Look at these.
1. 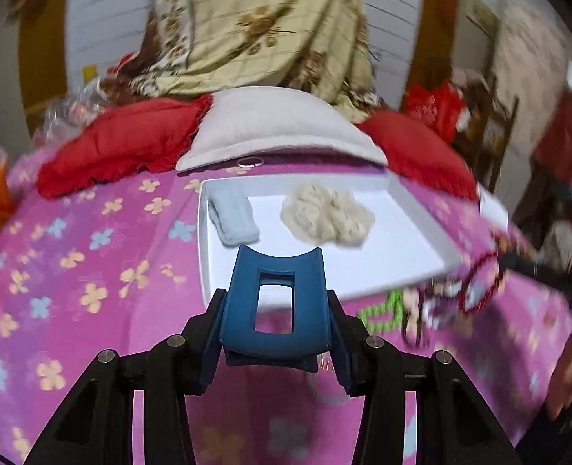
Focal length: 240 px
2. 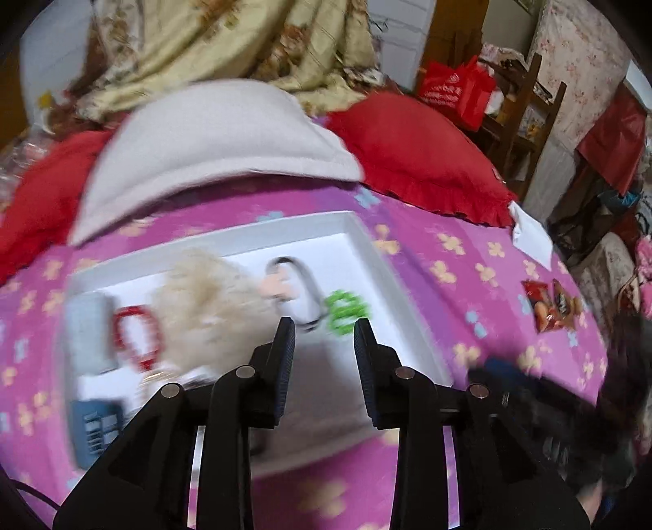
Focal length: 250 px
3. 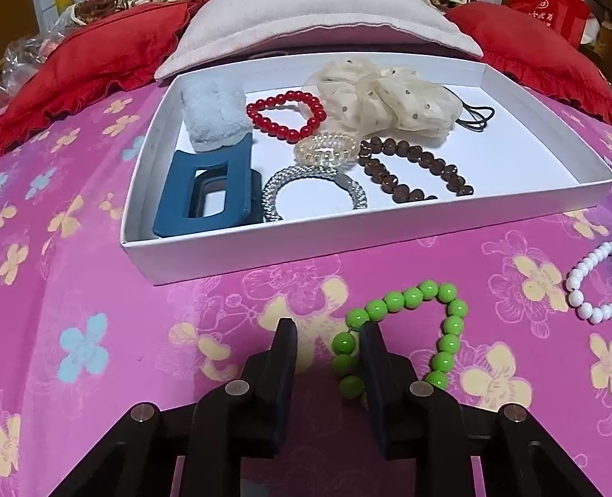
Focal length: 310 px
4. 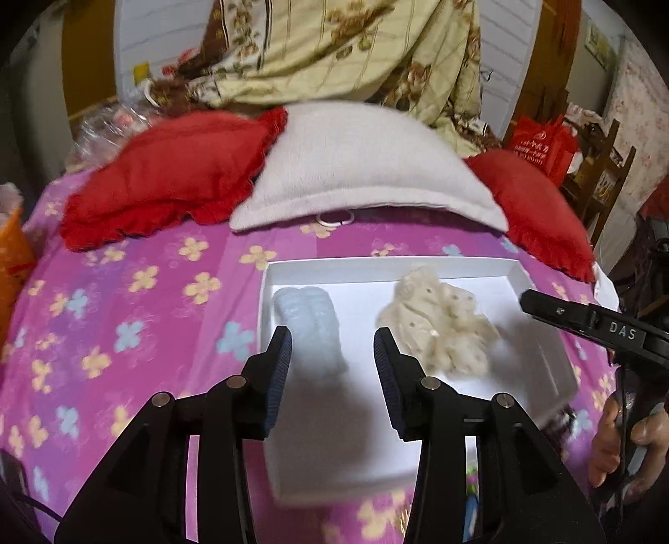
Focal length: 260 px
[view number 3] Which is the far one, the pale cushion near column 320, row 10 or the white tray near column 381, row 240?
The more distant is the pale cushion.
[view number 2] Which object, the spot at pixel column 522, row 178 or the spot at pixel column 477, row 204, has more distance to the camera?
The farther one is the spot at pixel column 522, row 178.
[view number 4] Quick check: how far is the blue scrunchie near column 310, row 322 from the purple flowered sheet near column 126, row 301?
About 21.6 centimeters apart.
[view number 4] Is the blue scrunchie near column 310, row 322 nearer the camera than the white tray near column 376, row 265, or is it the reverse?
The blue scrunchie.
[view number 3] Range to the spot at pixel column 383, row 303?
Around 13.4 centimeters.
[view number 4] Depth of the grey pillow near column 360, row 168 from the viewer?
It's roughly 30.6 centimeters from the lens.
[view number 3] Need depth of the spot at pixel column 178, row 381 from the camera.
I'd estimate 11.7 centimeters.
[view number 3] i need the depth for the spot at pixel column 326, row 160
Estimated at 18.9 centimeters.
